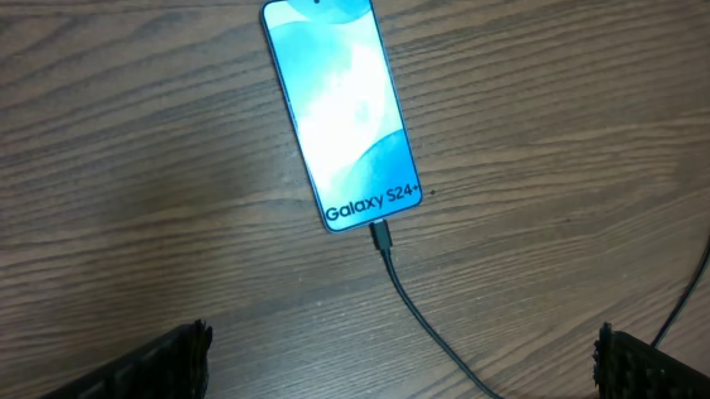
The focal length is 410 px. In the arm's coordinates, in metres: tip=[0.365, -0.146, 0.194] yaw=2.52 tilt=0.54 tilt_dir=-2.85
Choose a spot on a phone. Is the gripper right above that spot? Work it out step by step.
Phone: pixel (324, 37)
Where the gripper would land: (302, 239)
Error right in the image ≈ 0.012 m
Error up in the image ≈ 0.136 m
Image right, in the arm's axes = (cos(yaw), sin(yaw)) = (cos(2.52), sin(2.52)) = (-0.813, 0.582)
Image up, in the arm's axes = (-sin(yaw), cos(yaw)) = (-0.582, -0.813)
Move = error right · image right + error up · image up = 0.012 · (-0.813, 0.582) + 0.136 · (-0.582, -0.813) = (-0.089, -0.104) m
Goal = tip + move = (0.365, -0.146) + (-0.089, -0.104) = (0.276, -0.250) m
Distance to move = √((-0.089)² + (-0.104)²) = 0.137 m
Lined up (within 0.02 m)? 0.137 ≥ 0.02, so no
